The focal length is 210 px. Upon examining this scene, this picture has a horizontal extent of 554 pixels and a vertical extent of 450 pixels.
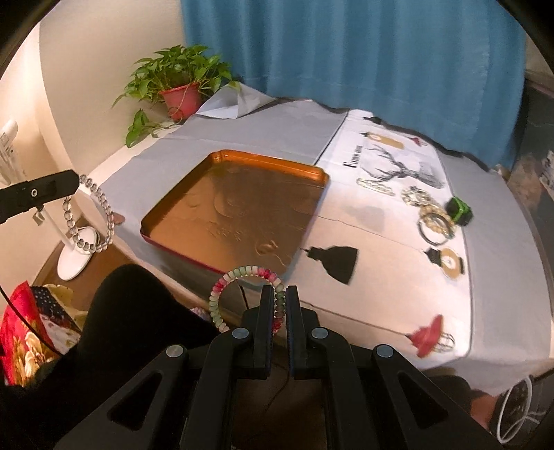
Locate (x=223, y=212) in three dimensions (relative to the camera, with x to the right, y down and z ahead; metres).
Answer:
(-0.084, -0.034, 0.325)

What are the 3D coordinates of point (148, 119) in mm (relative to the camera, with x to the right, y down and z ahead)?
(-507, -450, 636)

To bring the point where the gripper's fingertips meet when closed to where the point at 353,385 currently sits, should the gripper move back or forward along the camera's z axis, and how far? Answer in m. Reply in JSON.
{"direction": "back", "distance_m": 0.079}

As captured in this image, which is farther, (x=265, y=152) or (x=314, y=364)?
(x=265, y=152)

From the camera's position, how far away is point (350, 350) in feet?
0.219

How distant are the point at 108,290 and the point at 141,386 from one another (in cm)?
28.2

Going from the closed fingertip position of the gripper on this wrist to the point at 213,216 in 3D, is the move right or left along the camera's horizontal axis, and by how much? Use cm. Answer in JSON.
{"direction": "left", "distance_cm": 10.2}

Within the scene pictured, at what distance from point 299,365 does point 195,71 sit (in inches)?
27.13

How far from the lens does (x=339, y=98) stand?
590mm

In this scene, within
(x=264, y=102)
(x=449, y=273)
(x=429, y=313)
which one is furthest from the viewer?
(x=264, y=102)

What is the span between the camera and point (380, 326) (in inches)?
8.04

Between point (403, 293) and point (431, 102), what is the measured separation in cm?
59.9

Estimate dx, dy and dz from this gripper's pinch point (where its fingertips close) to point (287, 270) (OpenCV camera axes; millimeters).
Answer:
(10, 7, 124)

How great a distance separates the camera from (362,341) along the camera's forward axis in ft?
0.703

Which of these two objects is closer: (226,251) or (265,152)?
(226,251)

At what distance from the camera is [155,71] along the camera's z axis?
44.4cm

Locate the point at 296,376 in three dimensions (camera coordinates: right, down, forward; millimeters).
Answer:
(7, 51, 64)

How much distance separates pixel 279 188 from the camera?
361 millimetres

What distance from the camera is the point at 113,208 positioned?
352mm

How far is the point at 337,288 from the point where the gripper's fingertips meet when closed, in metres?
0.132

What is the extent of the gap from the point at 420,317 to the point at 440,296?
1.94 inches

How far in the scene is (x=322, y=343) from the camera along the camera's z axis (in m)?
0.071

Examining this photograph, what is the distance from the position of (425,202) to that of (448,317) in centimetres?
22.9

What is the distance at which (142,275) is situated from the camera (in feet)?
0.968

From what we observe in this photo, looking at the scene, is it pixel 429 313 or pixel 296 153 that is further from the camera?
pixel 296 153

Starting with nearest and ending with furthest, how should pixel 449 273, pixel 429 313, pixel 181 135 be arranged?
pixel 429 313 → pixel 449 273 → pixel 181 135

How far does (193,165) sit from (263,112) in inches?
14.72
